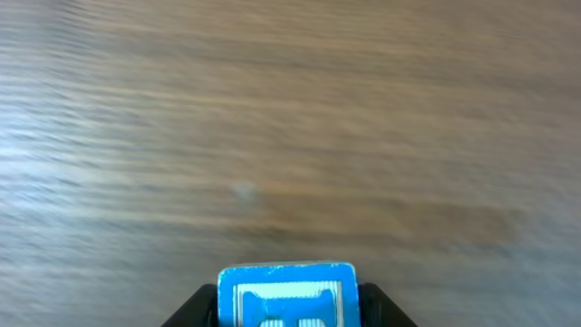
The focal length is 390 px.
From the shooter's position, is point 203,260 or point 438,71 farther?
point 438,71

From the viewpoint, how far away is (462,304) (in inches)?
4.54

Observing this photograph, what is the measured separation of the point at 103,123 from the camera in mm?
121

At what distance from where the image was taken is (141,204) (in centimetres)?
11.6

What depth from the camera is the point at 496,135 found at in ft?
0.424

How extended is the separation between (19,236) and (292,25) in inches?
4.21

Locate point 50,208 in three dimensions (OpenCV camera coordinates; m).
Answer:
(-0.071, 0.013, 0.114)

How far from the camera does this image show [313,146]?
0.124 m

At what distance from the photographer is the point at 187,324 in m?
0.072

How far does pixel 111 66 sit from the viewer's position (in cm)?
12.5

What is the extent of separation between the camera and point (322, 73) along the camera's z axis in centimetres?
13.0

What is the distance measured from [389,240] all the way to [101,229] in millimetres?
86

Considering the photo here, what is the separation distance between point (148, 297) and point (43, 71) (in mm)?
79

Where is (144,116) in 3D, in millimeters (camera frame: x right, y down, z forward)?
(-46, -15, 122)

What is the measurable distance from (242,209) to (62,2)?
0.092 m

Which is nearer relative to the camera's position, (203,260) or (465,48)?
(203,260)

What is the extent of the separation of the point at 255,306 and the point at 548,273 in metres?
0.097

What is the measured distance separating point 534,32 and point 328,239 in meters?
0.107

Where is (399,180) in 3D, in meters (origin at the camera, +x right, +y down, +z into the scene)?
(0.035, 0.006, 0.123)

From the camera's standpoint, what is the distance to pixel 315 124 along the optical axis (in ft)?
0.412
